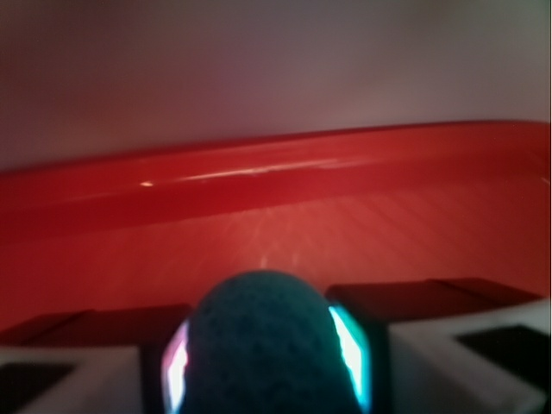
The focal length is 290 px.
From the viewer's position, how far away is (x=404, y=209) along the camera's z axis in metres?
0.117

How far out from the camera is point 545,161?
5.09 inches

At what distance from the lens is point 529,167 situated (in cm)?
12.8

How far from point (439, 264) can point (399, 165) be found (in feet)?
0.147

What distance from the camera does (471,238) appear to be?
11.8 cm

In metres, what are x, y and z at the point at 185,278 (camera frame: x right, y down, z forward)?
(-0.028, 0.025, 0.104)

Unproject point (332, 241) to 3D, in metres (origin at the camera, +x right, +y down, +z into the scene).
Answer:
(0.028, 0.012, 0.112)

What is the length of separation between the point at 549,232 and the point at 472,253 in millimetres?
50

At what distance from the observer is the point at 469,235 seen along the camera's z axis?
11.9cm

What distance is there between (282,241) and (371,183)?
45 mm

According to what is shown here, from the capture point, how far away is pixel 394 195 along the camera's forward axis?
118 millimetres

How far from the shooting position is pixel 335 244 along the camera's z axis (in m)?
0.112

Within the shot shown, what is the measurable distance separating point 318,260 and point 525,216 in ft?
0.342

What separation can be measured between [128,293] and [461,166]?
0.148 meters

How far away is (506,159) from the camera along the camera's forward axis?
0.415ft

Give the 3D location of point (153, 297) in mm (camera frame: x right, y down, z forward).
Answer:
(-40, 32, 102)

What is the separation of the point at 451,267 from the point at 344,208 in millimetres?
53

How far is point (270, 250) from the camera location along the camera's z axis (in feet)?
0.358
